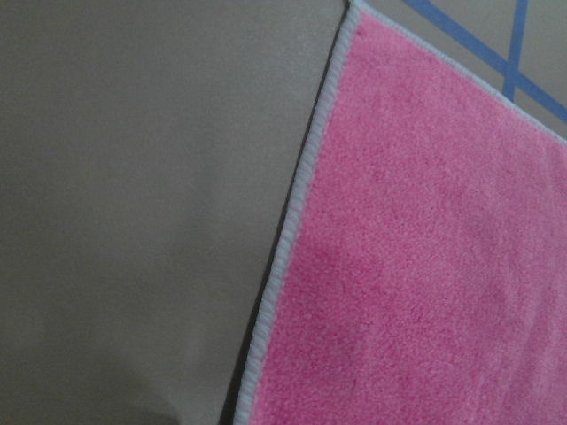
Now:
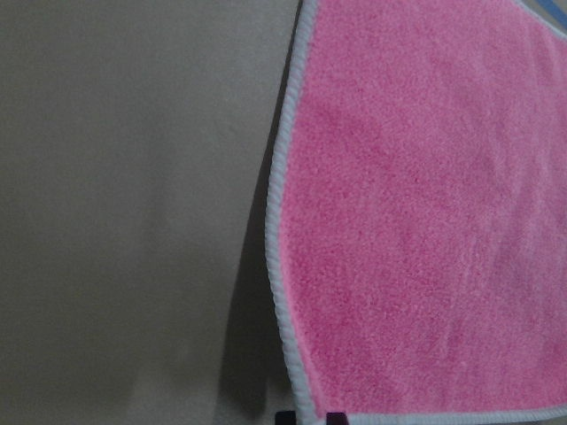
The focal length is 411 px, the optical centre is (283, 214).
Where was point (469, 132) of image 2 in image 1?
[479, 263]
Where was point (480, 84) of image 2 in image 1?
[492, 211]
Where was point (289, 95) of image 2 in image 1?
[285, 238]
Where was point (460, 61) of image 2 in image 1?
[471, 189]
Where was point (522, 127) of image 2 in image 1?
[537, 253]
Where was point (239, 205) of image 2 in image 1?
[223, 360]
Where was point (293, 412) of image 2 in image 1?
out of view
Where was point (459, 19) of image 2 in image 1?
[471, 146]
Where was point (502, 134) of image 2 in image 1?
[515, 262]
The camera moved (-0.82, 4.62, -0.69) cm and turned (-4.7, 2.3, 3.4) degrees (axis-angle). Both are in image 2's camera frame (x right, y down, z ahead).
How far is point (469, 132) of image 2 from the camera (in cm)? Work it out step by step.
Match in image 1: (479, 263)
Lens distortion: small
Corrected for the turn = (479, 263) rotated by (4.7, -2.3, -3.4) degrees = (460, 218)
Shift in y = 218 - 132 = 86 px
Pixels from centre = 218 - 214 = 4 px
Depth = (focal length · move down - pixels from centre · move ahead) / shift = (411 · 4.62 - 4 · (-0.69)) / 86 = (1898.82 - (-2.76)) / 86 = 1901.58 / 86 = 22.1 cm
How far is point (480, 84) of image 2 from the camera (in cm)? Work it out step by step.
Match in image 1: (492, 211)
Lens distortion: small
Corrected for the turn = (492, 211) rotated by (4.7, -2.3, -3.4) degrees = (471, 166)
Shift in y = 166 - 84 = 82 px
Pixels from centre = 166 - 214 = -48 px
Depth = (focal length · move down - pixels from centre · move ahead) / shift = (411 · 4.62 - (-48) · (-0.69)) / 82 = (1898.82 - 33.12) / 82 = 1865.7 / 82 = 22.8 cm
